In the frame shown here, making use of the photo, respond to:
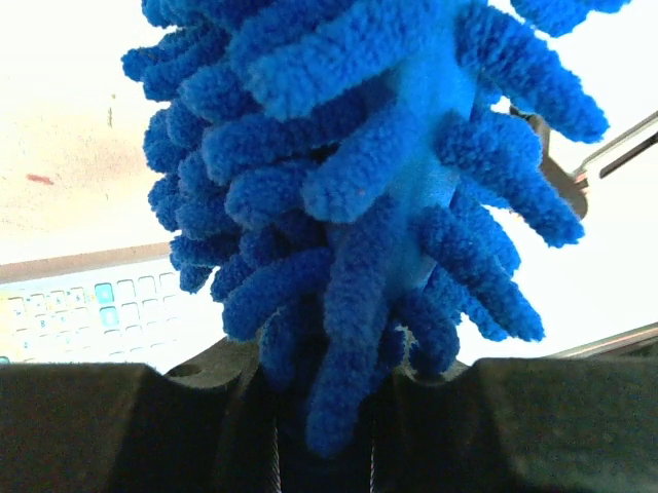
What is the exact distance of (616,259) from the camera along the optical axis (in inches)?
15.38

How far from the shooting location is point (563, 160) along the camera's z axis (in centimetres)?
34.7

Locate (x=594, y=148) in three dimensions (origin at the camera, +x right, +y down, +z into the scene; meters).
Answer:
(0.239, -0.088, 0.360)

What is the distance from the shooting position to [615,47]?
1.159 feet

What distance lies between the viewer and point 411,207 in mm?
73

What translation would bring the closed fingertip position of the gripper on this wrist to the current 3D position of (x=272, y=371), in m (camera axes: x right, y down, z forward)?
(-0.010, 0.007, -0.068)

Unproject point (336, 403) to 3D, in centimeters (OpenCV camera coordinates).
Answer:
(0.1, 2.8, 7.1)

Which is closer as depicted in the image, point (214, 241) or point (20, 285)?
point (214, 241)

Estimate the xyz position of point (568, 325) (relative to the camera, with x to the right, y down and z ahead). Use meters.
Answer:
(0.224, 0.074, 0.376)

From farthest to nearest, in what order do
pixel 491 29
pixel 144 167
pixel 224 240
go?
pixel 144 167 → pixel 224 240 → pixel 491 29

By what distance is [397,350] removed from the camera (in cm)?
8.1

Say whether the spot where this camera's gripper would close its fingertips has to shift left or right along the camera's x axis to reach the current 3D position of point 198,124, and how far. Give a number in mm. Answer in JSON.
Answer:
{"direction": "left", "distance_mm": 24}

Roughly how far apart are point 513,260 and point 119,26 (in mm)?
228

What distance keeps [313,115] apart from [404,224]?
2.5 cm

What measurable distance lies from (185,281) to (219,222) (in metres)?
0.029

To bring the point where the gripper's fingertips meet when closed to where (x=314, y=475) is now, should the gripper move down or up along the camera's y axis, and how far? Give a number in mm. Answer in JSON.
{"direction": "down", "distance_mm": 33}

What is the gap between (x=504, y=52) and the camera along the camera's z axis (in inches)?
2.56

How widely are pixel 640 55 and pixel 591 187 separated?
0.427 feet

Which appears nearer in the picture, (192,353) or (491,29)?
(491,29)

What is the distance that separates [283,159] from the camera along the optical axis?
0.073m

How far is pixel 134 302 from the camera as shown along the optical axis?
0.219 m

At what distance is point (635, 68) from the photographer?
367 millimetres

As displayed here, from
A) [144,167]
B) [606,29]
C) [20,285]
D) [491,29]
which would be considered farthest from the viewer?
[606,29]

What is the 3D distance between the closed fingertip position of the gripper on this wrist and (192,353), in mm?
125

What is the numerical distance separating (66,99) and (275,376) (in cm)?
20.4

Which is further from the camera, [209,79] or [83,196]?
[83,196]

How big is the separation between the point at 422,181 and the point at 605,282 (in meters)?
0.407
